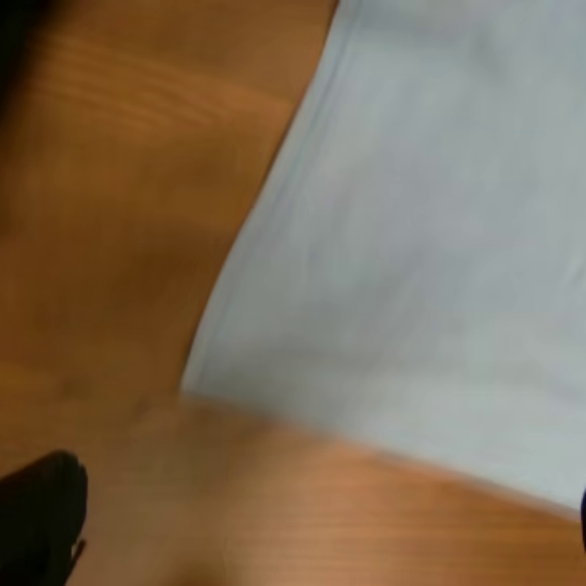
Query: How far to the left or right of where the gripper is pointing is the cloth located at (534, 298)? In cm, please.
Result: right: 10.4
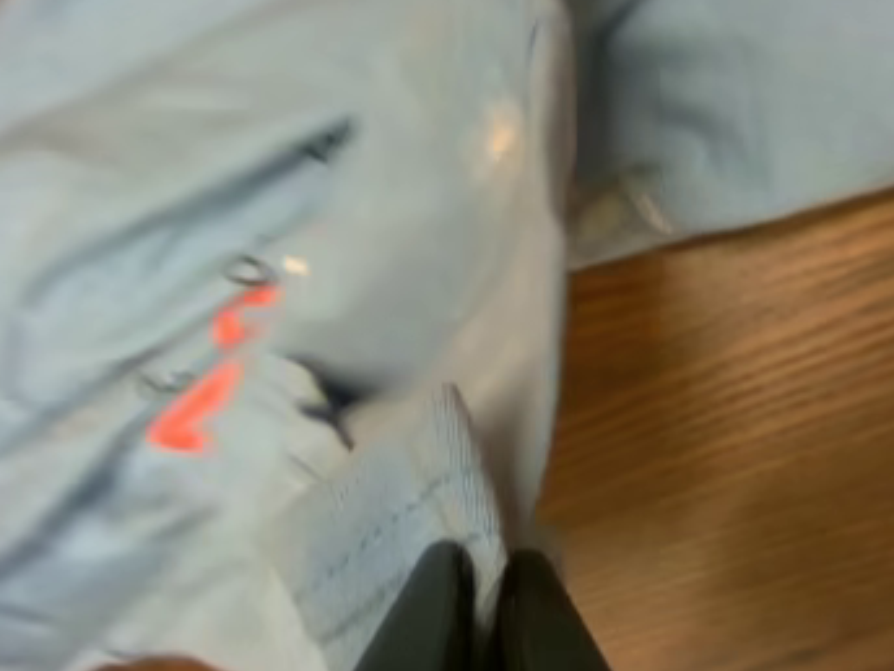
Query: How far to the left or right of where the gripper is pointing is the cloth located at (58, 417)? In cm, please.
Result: left: 14.9
